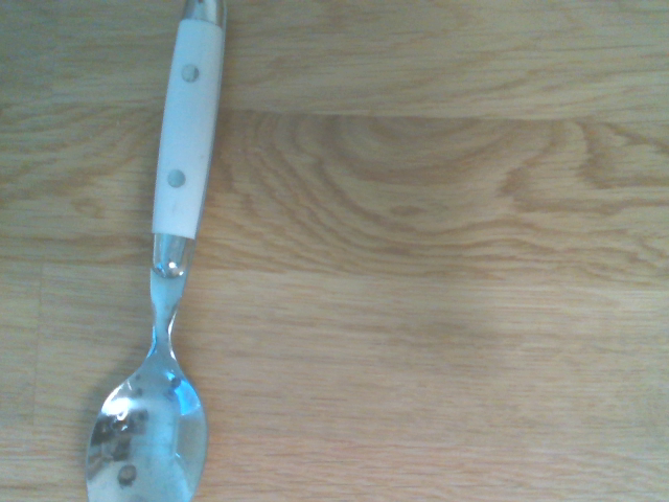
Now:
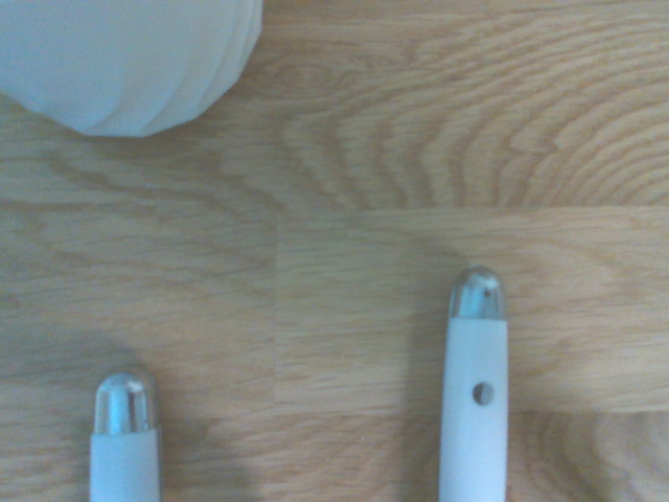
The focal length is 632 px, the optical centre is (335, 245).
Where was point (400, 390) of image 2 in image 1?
[150, 90]
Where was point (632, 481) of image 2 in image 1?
[323, 165]
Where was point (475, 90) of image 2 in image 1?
out of view
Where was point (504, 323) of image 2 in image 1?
[218, 28]
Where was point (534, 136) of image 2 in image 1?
out of view
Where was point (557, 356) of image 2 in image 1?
[274, 69]
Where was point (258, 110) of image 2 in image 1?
out of view
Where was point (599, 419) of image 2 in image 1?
[303, 119]
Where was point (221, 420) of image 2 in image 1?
[11, 105]
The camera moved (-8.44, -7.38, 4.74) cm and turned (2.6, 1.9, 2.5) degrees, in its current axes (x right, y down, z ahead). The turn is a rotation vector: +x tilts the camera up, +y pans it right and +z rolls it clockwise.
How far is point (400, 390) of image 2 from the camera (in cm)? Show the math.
Same point in image 1: (150, 90)
Lens distortion: small
Without the rotation = (150, 90) rotated by (-2.6, -1.9, -2.5) degrees = (123, 127)
Parallax in x = 123 - 400 = -277 px
Pixels from centre = 123 - 335 = -212 px
Depth = (focal length * move right - pixels from centre * move ahead) / parallax = (632 * (-8.44) - (-212) * 4.74) / (-277) = (-5334.08 - (-1004.88)) / (-277) = -4329.2 / (-277) = 15.6 cm
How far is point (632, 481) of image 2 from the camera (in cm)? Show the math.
Same point in image 1: (323, 165)
Lens distortion: small
Without the rotation = (323, 165) rotated by (-2.6, -1.9, -2.5) degrees = (299, 195)
Parallax in x = 299 - 632 = -333 px
Pixels from centre = 299 - 335 = -36 px
Depth = (focal length * move right - pixels from centre * move ahead) / parallax = (632 * (-8.44) - (-36) * 4.74) / (-333) = (-5334.08 - (-170.64)) / (-333) = -5163.44 / (-333) = 15.5 cm
